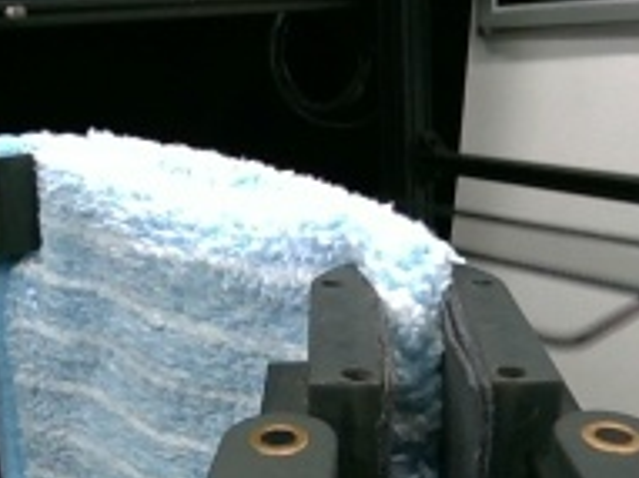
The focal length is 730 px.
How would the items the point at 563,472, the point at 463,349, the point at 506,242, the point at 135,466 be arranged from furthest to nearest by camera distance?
the point at 506,242 → the point at 135,466 → the point at 463,349 → the point at 563,472

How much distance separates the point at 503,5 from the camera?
4.985 feet

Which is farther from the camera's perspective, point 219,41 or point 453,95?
point 453,95

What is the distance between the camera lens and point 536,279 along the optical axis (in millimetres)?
1629

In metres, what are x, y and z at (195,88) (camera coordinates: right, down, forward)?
(-0.220, -0.268, 1.320)

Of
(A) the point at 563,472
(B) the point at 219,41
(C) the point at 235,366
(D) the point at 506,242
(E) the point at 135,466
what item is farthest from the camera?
(D) the point at 506,242

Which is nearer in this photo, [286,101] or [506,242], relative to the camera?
[286,101]

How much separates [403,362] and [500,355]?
0.018 meters

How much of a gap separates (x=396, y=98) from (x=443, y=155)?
14.1 centimetres

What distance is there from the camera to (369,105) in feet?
5.083

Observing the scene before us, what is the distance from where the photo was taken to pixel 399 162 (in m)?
1.426

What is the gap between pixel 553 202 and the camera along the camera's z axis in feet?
5.154

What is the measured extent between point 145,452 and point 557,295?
154.1 cm

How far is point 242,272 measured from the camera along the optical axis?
0.136 meters

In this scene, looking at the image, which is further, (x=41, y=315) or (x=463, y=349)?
(x=41, y=315)

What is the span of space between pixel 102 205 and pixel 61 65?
3.566ft

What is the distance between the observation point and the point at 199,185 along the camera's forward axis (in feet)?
0.525

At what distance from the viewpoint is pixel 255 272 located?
5.26 inches

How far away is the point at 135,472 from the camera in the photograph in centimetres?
16.8

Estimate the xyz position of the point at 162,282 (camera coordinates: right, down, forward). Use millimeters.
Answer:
(-33, 9, 155)

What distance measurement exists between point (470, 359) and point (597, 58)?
1.459 m

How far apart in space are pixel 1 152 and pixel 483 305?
0.430 feet

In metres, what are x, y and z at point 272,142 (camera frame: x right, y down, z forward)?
(-0.091, -0.189, 1.449)
